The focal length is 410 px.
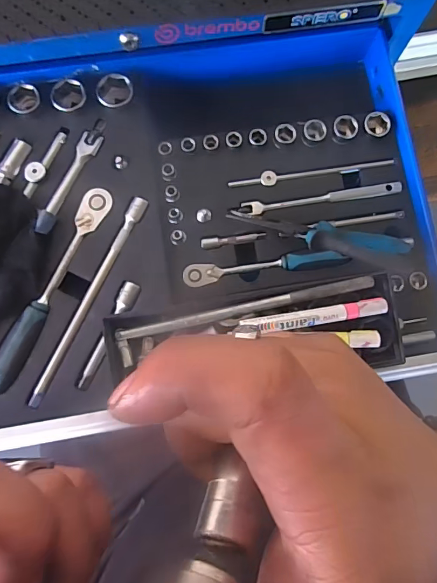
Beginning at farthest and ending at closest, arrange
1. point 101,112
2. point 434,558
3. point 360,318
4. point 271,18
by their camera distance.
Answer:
point 101,112 → point 271,18 → point 360,318 → point 434,558

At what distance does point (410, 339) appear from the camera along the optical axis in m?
0.453

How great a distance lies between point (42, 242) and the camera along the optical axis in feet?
1.473

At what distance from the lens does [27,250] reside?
0.442 m

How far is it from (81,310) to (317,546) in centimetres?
39.1

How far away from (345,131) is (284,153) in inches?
2.98

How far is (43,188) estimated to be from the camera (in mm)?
463

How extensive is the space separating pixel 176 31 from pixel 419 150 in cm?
125.3

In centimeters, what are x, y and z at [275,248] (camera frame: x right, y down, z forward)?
(6.3, -4.8, 46.0)

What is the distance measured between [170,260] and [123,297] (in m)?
0.064

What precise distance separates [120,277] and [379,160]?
326mm

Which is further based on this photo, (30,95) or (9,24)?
(30,95)

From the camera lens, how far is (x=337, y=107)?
1.572 ft

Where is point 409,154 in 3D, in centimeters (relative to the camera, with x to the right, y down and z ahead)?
(21.6, -15.5, 46.2)

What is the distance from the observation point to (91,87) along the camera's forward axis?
0.474 metres

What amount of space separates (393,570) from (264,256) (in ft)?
1.223

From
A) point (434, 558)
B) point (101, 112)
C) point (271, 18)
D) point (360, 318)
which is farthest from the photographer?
point (101, 112)

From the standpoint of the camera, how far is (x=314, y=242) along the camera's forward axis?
1.379 feet

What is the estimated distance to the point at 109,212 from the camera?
1.519 ft

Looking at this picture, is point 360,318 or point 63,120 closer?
point 360,318

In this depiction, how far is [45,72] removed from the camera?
470 millimetres

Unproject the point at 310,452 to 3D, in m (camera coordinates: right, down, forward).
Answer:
(0.021, 0.037, 0.095)
